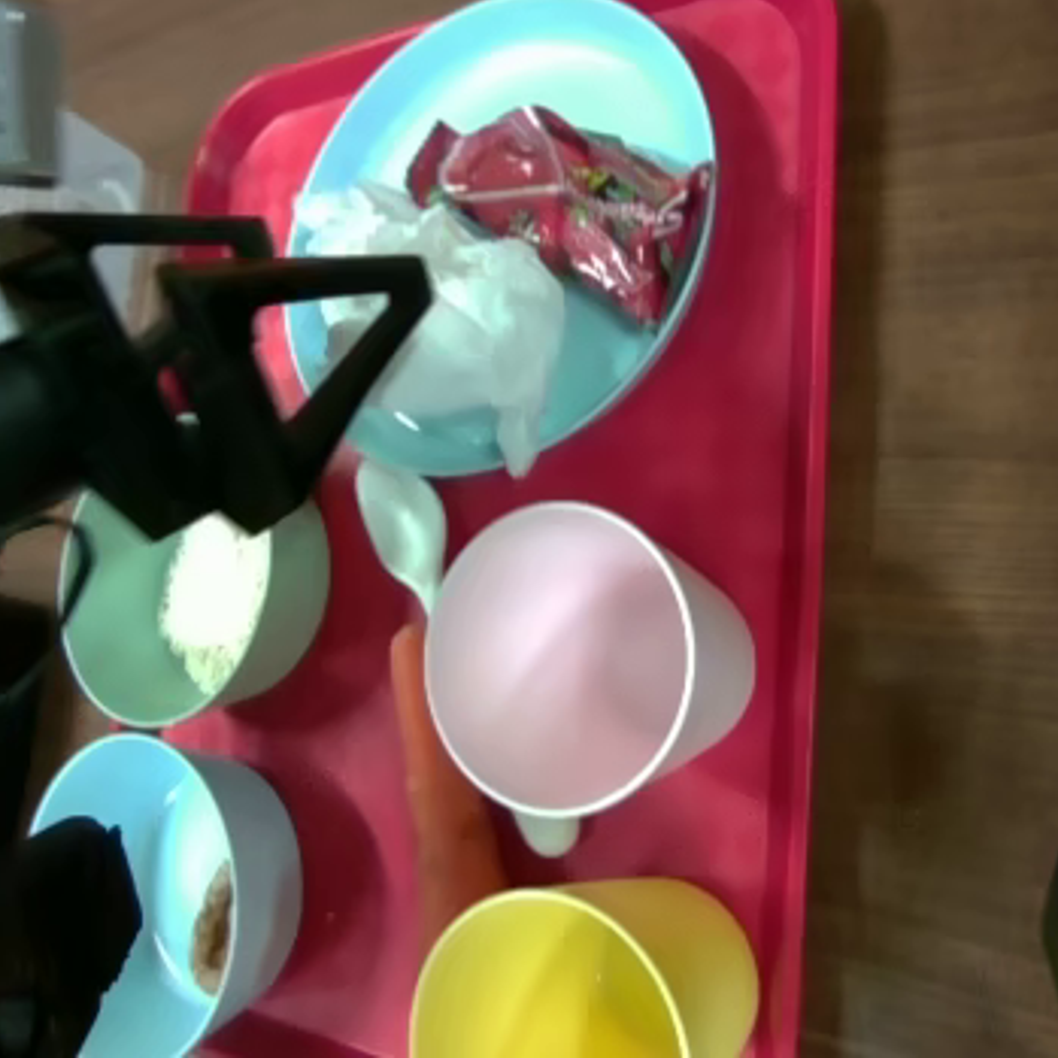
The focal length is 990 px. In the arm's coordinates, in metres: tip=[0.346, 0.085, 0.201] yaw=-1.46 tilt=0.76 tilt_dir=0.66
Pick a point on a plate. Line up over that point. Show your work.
Plate: at (550, 46)
Going straight down, the gripper lands at: (910, 763)
Gap right in the picture ≈ -0.115 m
Gap up in the picture ≈ 0.262 m
Picture right, in the arm's axes = (cos(yaw), sin(yaw)) = (cos(-1.46), sin(-1.46)) = (0.111, -0.994)
Picture up, in the arm's axes = (-sin(yaw), cos(yaw)) = (0.994, 0.111)
Move = gap right × picture right + gap up × picture up = -0.115 × (0.111, -0.994) + 0.262 × (0.994, 0.111) = (0.248, 0.143) m
Target = tip + move = (0.346, 0.085) + (0.248, 0.143) = (0.594, 0.228) m
Distance to move = √(0.248² + 0.143²) = 0.286 m
Lined up before moving (within 0.02 m)? 0.286 ≥ 0.02, so no
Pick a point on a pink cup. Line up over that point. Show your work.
Pink cup: at (592, 659)
Going straight down, the gripper lands at: (910, 763)
Gap right in the picture ≈ -0.092 m
Gap up in the picture ≈ 0.030 m
Picture right, in the arm's axes = (cos(yaw), sin(yaw)) = (cos(-1.46), sin(-1.46)) = (0.111, -0.994)
Picture up, in the arm's axes = (-sin(yaw), cos(yaw)) = (0.994, 0.111)
Move = gap right × picture right + gap up × picture up = -0.092 × (0.111, -0.994) + 0.030 × (0.994, 0.111) = (0.020, 0.095) m
Target = tip + move = (0.346, 0.085) + (0.020, 0.095) = (0.366, 0.180) m
Distance to move = √(0.020² + 0.095²) = 0.097 m
Lined up before moving (within 0.02 m)? 0.097 ≥ 0.02, so no
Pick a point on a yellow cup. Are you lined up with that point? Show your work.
Yellow cup: at (583, 968)
Going straight down, the gripper lands at: (910, 763)
Gap right in the picture ≈ -0.096 m
Gap up in the picture ≈ -0.062 m
Picture right, in the arm's axes = (cos(yaw), sin(yaw)) = (cos(-1.46), sin(-1.46)) = (0.111, -0.994)
Picture up, in the arm's axes = (-sin(yaw), cos(yaw)) = (0.994, 0.111)
Move = gap right × picture right + gap up × picture up = -0.096 × (0.111, -0.994) + (-0.062) × (0.994, 0.111) = (-0.072, 0.089) m
Target = tip + move = (0.346, 0.085) + (-0.072, 0.089) = (0.274, 0.174) m
Distance to move = √((-0.072)² + 0.089²) = 0.114 m
Lined up (within 0.02 m)? 0.114 ≥ 0.02, so no
